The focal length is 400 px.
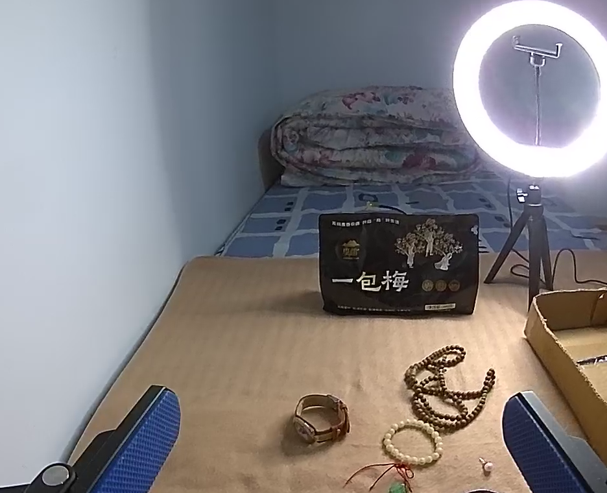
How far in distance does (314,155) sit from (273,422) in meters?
1.022

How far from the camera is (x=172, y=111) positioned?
69.9 centimetres

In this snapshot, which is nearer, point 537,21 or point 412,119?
point 537,21

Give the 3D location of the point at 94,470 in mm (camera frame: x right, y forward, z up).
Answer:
(-47, 68, -47)

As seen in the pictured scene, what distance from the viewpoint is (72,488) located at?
0.203 ft

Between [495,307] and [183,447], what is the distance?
0.490m

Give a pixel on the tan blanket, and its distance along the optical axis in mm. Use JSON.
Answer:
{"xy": [220, 362], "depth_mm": 507}

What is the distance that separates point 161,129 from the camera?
0.656 m

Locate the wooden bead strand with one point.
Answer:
(444,389)

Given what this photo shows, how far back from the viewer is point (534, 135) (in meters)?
0.492

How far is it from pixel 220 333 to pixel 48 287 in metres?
0.262

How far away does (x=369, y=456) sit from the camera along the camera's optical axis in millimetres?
351

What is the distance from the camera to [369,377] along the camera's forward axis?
1.509ft

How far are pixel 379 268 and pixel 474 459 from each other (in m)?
0.310

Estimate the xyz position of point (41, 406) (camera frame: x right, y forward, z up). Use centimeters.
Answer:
(-29.6, 34.7, -16.7)

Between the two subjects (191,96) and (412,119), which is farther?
(412,119)

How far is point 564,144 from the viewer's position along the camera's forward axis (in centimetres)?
47.6

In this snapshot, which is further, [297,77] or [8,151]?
[297,77]

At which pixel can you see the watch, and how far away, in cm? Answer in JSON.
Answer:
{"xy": [321, 419], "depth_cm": 40.2}

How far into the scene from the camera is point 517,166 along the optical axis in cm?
51.3
